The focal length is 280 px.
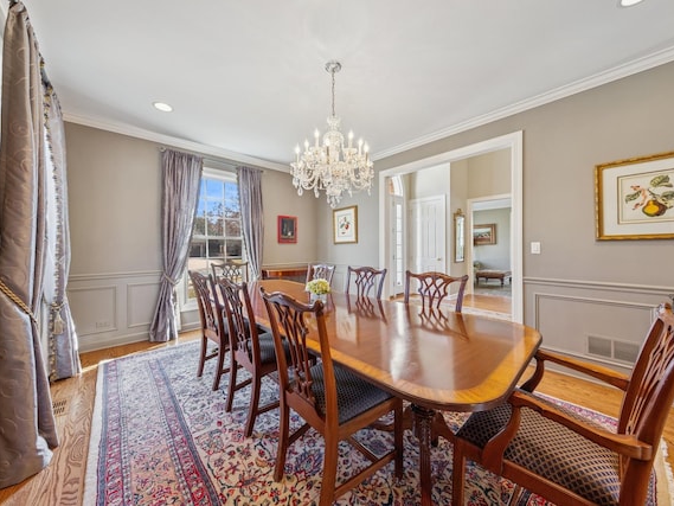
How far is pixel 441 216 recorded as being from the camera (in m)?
5.71

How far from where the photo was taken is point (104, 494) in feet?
4.43

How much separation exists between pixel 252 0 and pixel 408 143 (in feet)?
8.61

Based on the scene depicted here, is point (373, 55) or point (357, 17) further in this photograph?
point (373, 55)

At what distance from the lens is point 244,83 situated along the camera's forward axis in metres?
2.44

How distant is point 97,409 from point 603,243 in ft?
14.0

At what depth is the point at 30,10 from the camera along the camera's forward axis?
1.72 metres

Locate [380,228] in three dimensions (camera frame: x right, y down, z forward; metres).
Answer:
(0.66, -0.37, 4.19)

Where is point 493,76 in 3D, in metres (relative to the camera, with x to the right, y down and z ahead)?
(1.33, -1.50, 2.35)

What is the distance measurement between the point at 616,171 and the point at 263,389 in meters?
3.48

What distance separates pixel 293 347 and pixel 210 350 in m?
2.31

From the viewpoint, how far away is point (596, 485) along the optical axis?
87cm

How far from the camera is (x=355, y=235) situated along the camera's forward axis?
461cm

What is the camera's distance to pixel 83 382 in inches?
96.6

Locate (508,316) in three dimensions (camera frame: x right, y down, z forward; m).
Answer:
(2.52, 0.94, 4.07)

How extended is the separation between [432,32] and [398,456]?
8.52 feet

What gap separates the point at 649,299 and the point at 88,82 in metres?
5.04

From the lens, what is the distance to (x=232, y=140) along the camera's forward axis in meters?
3.69

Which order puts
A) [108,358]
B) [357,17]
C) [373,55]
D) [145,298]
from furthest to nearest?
1. [145,298]
2. [108,358]
3. [373,55]
4. [357,17]

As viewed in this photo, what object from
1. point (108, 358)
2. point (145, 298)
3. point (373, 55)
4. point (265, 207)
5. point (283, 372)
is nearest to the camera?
point (283, 372)

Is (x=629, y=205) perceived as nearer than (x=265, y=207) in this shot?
Yes

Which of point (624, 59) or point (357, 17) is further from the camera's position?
point (624, 59)

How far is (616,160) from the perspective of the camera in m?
2.30
